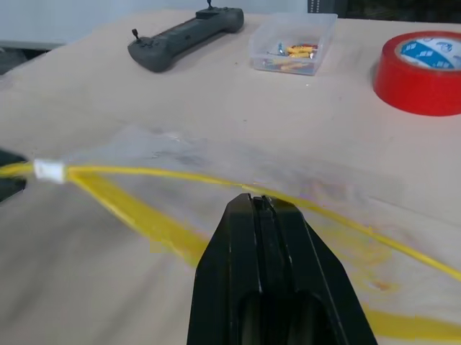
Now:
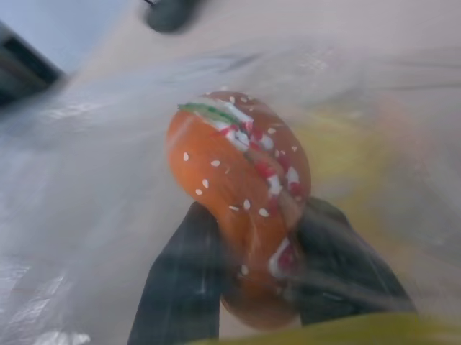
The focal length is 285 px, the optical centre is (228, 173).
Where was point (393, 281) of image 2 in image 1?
on the gripper
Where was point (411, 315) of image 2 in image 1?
on the gripper
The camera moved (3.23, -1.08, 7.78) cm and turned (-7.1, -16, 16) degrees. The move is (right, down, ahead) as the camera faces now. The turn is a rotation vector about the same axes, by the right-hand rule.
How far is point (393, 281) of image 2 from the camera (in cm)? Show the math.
In image 1: it moves with the camera, so can't triangulate
Depth by eye ≈ 6.1 cm
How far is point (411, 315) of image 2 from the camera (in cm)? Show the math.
In image 1: it moves with the camera, so can't triangulate
Depth by eye ≈ 5.5 cm
